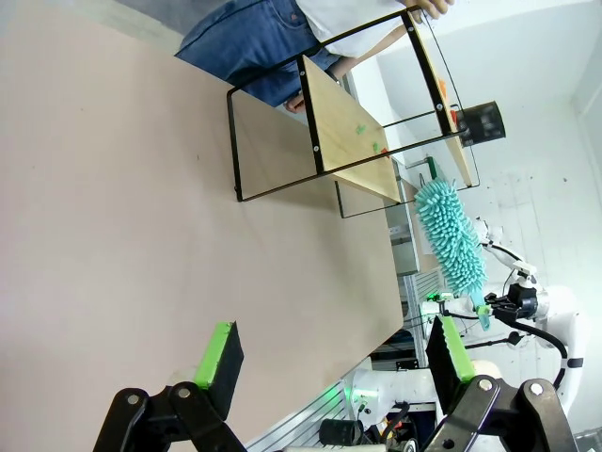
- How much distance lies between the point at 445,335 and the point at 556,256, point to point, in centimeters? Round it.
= 361
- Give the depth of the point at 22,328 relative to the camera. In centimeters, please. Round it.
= 23
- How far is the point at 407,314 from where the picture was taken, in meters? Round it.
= 2.05
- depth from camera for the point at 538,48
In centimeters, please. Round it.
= 184
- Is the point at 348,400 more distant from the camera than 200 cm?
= No.
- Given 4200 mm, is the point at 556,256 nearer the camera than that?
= Yes.
